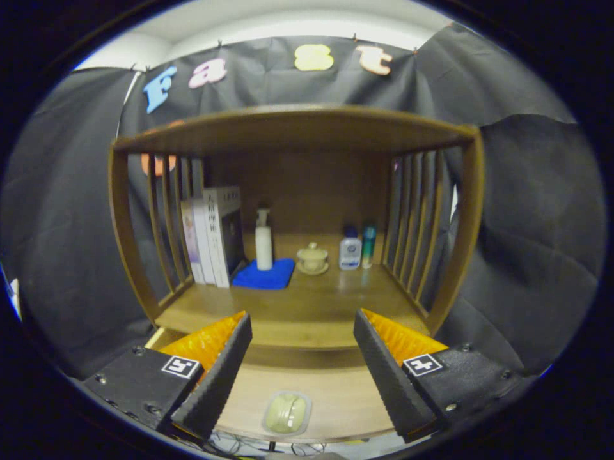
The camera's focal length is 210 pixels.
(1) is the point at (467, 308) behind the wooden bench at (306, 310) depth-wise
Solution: Yes.
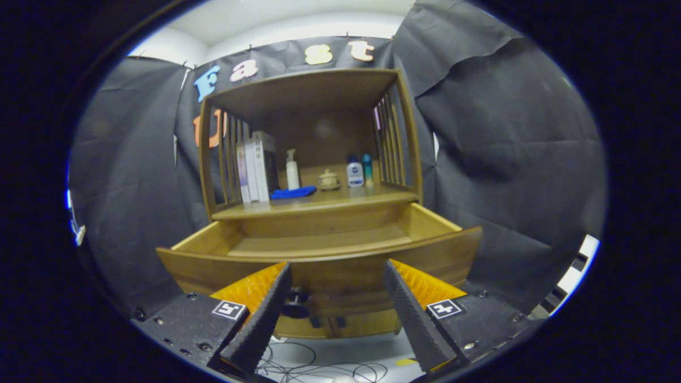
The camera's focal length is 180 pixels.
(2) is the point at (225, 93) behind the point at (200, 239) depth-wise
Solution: Yes.
